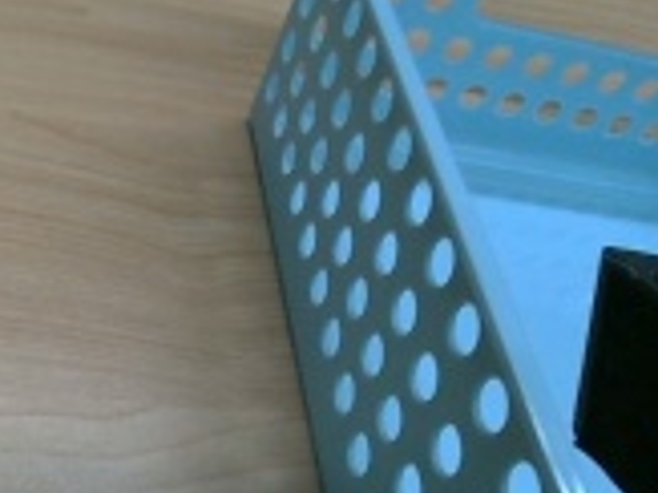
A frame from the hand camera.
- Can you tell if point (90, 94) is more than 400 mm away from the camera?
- no
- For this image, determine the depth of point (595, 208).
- 332 mm
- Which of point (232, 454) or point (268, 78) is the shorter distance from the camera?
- point (232, 454)
